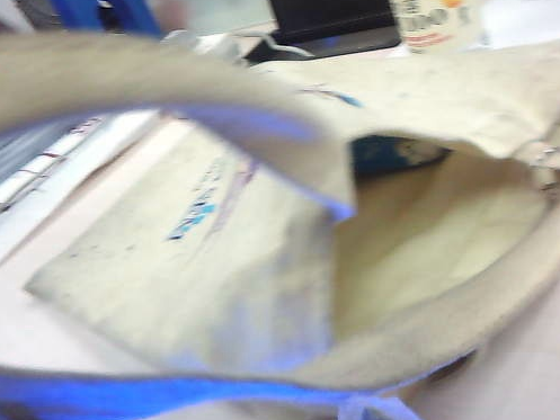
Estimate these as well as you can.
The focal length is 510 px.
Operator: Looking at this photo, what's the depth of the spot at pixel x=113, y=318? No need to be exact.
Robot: 365 millimeters
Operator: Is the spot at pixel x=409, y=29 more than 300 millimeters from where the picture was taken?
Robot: Yes
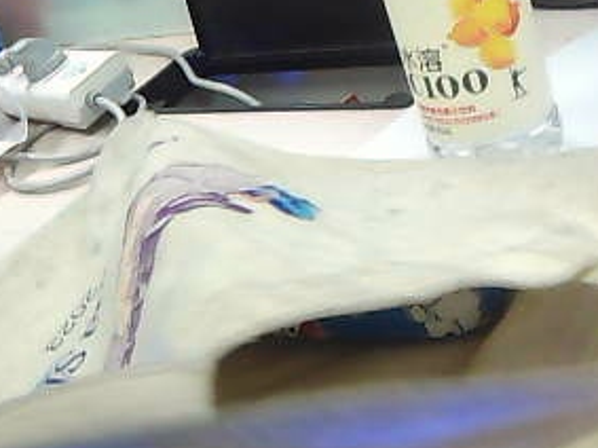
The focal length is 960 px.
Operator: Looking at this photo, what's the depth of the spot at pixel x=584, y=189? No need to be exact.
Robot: 350 millimeters
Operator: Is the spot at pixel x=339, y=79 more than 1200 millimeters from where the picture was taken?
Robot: No
